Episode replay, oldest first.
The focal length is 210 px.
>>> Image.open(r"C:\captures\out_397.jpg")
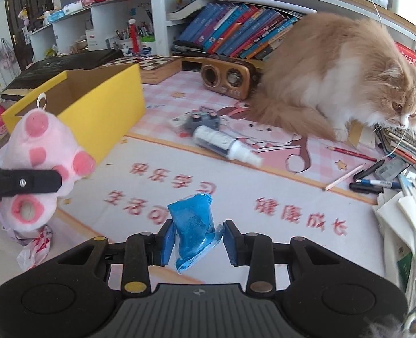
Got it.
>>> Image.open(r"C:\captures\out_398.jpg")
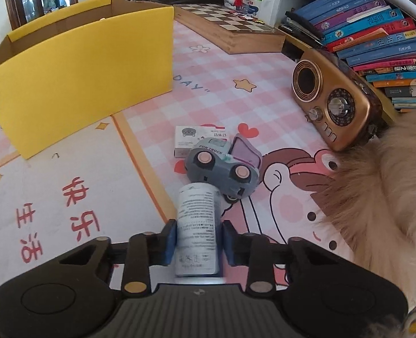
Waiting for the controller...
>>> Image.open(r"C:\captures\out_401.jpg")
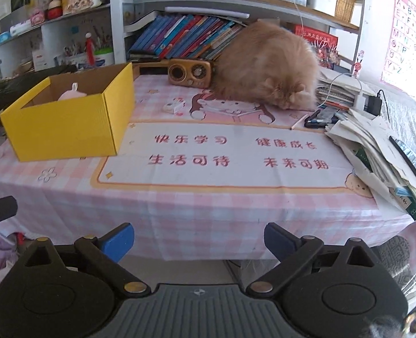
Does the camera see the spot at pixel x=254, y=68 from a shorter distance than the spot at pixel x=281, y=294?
No.
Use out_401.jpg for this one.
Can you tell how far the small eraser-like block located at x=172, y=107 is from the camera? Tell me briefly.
Its depth is about 47.0 centimeters.
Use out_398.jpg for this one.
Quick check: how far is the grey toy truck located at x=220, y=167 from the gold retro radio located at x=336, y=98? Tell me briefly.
17.3 centimeters or so.
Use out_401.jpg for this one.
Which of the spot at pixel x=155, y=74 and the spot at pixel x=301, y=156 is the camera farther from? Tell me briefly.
The spot at pixel x=155, y=74 lies farther out.
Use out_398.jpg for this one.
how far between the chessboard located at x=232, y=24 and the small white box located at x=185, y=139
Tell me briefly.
Just about 31.2 centimeters.
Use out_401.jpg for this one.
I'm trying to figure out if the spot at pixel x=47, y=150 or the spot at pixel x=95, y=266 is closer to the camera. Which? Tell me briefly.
The spot at pixel x=95, y=266 sits closer.
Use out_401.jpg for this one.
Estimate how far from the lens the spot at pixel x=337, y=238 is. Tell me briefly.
About 33.6 centimeters.
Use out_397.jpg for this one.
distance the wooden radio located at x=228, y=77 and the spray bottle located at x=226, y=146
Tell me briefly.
Best guess: 22.6 centimeters.
